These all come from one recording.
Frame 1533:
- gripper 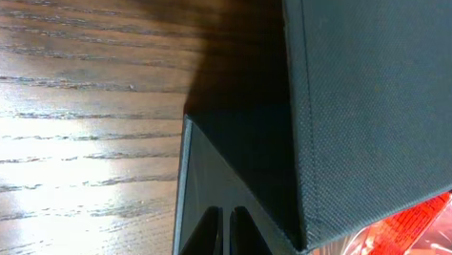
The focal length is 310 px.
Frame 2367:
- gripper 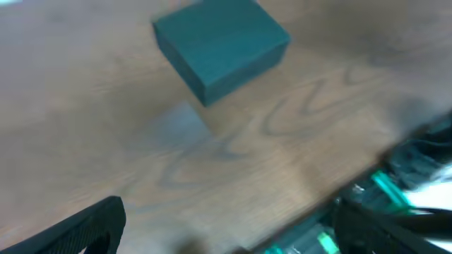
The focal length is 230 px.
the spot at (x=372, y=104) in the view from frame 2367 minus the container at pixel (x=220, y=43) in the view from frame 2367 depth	7.5 cm
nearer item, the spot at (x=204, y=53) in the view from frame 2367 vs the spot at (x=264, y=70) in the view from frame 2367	The spot at (x=204, y=53) in the view from frame 2367
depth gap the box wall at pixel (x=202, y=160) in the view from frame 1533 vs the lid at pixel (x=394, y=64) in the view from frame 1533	3.8 cm
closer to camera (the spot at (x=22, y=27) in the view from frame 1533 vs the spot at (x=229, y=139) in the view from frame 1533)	The spot at (x=22, y=27) in the view from frame 1533
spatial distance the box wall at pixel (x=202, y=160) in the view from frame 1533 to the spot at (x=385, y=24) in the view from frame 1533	8.3 cm
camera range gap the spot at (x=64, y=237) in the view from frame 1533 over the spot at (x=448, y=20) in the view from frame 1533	4.0 cm
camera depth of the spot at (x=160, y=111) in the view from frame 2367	45.1 cm
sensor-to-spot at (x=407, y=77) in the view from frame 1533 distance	9.6 cm
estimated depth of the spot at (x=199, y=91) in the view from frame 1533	14.1 cm
